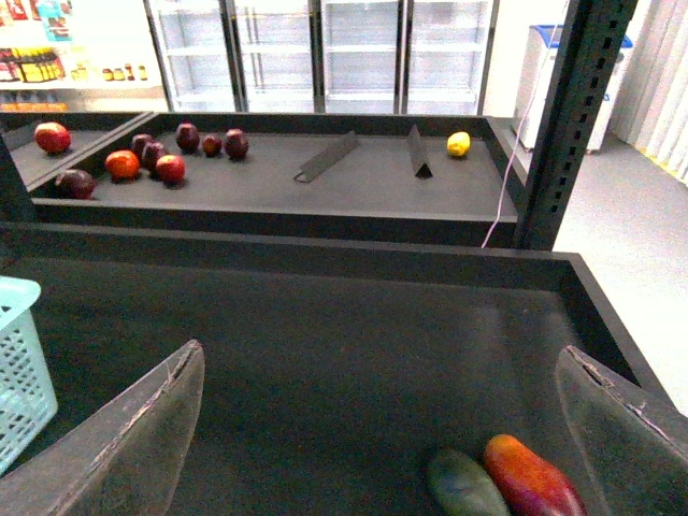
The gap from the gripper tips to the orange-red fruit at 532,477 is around 17.7 in.
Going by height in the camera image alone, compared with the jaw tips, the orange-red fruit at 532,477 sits lower.
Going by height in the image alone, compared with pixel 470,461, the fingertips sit higher.
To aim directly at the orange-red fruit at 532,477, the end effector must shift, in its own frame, down.
